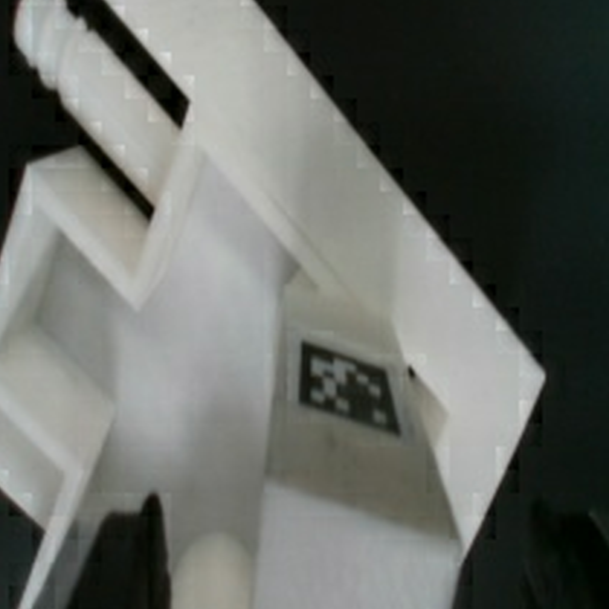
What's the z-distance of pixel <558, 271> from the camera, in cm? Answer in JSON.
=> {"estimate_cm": 15.0}
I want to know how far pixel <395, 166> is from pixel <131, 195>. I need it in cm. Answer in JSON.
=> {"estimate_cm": 8.4}
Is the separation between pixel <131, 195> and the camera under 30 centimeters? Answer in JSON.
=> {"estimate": true}
